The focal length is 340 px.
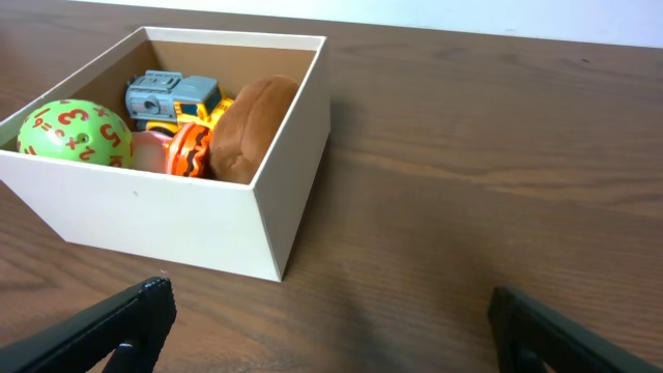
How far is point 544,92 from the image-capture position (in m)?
0.411

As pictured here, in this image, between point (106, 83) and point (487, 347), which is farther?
point (106, 83)

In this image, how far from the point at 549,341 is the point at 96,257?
30.6 cm

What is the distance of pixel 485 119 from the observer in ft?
1.234

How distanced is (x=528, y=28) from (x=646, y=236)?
15.09 inches

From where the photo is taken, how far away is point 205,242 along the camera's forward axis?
0.225 metres

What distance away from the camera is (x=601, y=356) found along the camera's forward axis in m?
0.061

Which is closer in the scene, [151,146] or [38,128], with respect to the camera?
[38,128]

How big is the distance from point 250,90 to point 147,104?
0.109 m

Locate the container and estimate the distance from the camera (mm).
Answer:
[188, 222], 207 mm

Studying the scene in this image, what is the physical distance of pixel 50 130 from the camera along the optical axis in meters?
0.212

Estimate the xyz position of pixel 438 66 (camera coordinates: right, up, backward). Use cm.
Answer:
(15.2, 16.3, -46.2)

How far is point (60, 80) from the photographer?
464mm

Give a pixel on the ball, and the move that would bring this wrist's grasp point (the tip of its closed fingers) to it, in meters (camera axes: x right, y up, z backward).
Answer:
(76, 133), offset (-0.163, 0.068, -0.121)

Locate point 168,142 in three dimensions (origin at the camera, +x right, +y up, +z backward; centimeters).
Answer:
(-13.0, 3.5, -27.1)

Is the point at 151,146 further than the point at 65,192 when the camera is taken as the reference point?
Yes

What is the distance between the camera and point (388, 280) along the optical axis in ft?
0.806

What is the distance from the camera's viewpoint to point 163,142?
0.275m

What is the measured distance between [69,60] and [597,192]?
0.693 metres
